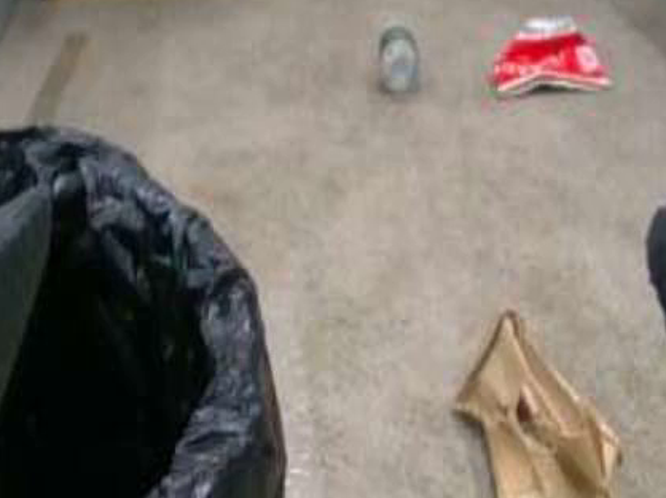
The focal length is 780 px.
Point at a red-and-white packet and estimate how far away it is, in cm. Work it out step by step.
Location: (547, 53)
Edge pixels: (496, 59), (596, 52)
Apparent size = sqrt((596 - 496)^2 + (59 - 52)^2) = 100 px
Actual size: about 15.1 cm
Distance = focal length * actual size / apparent size = 780 * 15.1 / 100 = 117.8 cm
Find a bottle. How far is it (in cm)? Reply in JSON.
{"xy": [399, 45], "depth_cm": 115.7}
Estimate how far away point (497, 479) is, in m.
0.605
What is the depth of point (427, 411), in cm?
69.0
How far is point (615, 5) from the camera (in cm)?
140.4
